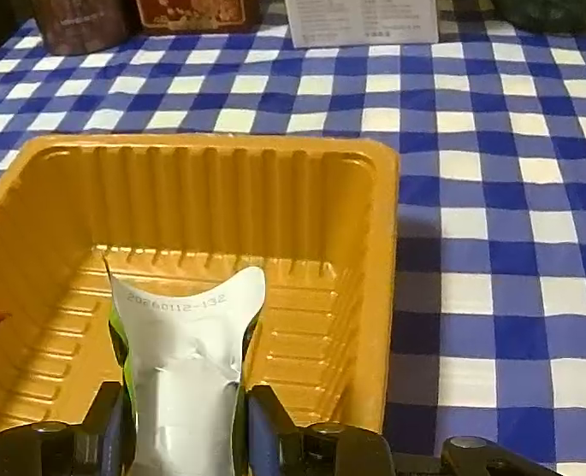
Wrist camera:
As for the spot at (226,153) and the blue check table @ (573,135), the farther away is the blue check table @ (573,135).
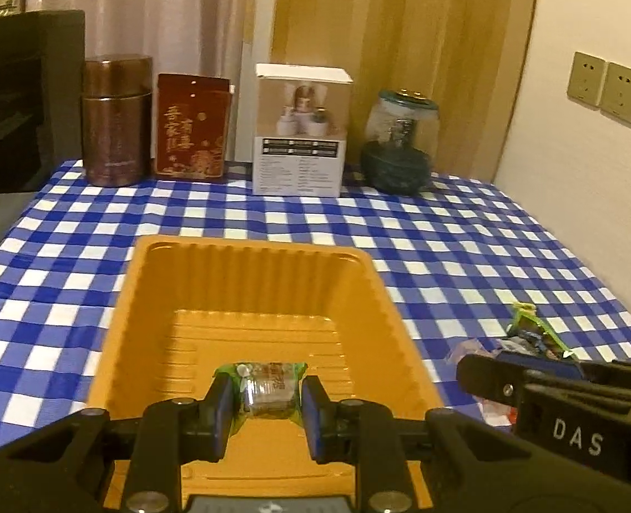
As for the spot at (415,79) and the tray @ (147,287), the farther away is the spot at (415,79).
